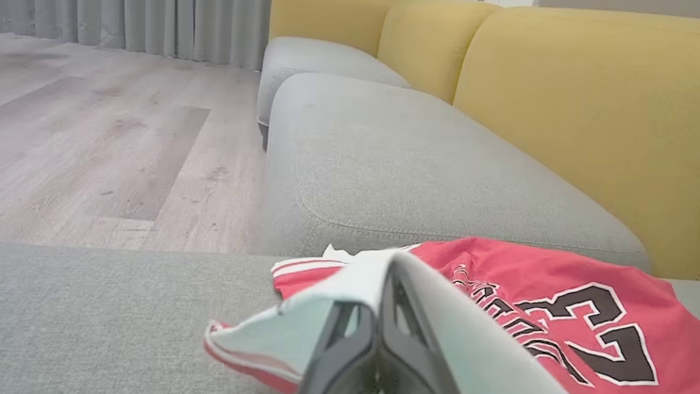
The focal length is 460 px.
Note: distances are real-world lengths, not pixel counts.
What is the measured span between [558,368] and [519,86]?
106.8 centimetres

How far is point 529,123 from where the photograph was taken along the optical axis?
1121 millimetres

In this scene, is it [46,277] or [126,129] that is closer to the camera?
[46,277]

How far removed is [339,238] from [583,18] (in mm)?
878

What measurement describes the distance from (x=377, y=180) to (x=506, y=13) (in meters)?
1.039

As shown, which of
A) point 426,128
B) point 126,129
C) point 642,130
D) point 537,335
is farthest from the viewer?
point 126,129

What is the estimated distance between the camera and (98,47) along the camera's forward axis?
127.35 inches

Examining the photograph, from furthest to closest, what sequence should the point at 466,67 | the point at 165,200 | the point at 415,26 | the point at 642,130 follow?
1. the point at 415,26
2. the point at 466,67
3. the point at 165,200
4. the point at 642,130

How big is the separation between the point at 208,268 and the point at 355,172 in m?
0.340

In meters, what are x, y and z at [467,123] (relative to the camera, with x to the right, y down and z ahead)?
(0.288, -0.181, 1.139)

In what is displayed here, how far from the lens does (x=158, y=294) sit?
30.6cm

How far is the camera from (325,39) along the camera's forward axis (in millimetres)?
2678

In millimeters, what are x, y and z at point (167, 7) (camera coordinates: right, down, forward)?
(-1227, -1277, 3268)

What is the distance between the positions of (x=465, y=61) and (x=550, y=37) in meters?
0.463

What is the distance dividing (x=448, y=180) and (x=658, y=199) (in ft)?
1.163

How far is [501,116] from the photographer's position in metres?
1.259

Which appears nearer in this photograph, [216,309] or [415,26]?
[216,309]

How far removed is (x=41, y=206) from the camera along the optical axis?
44.30 inches

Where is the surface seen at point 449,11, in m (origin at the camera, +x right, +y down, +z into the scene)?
(0.370, -0.687, 1.754)

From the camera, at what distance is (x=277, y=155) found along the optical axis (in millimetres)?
884

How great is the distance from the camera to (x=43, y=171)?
4.319ft

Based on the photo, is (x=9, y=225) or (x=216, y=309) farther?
(x=9, y=225)

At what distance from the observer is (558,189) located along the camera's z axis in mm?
769
